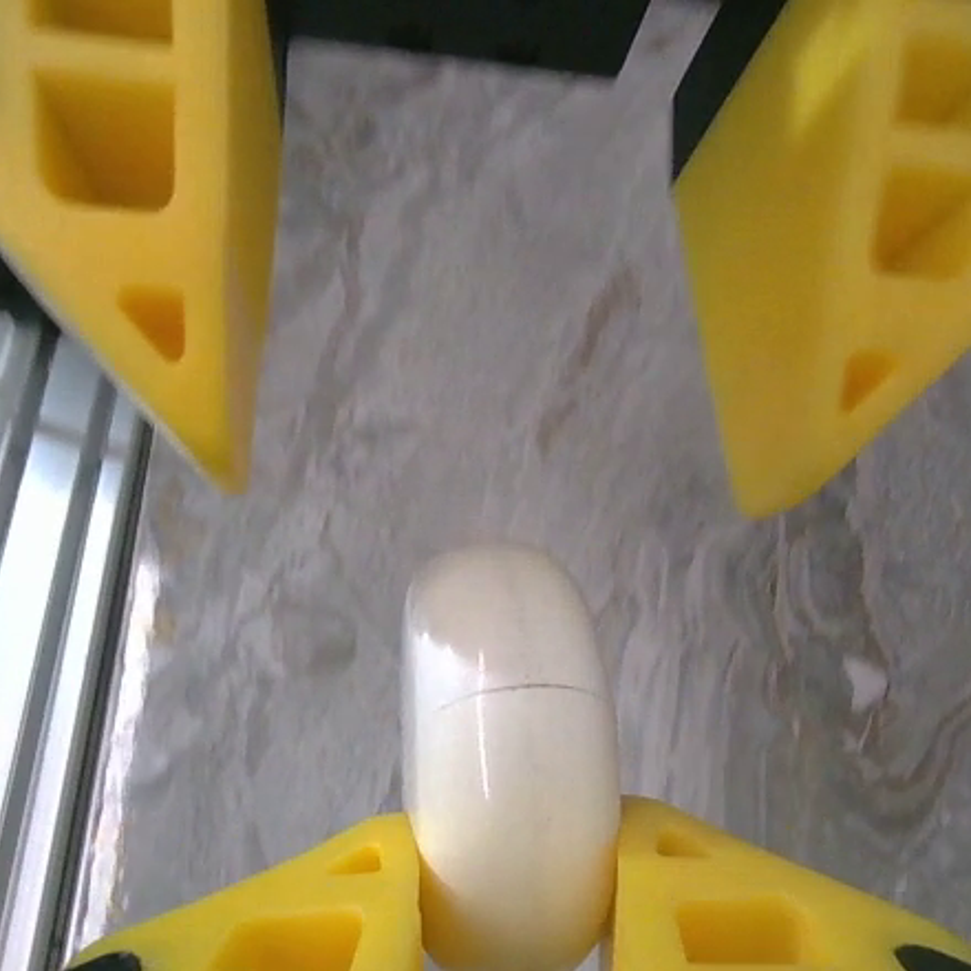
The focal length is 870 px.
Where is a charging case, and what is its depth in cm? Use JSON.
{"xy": [504, 727], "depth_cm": 7.8}
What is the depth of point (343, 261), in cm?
41.9
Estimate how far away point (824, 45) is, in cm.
8.3
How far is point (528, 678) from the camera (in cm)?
8.1
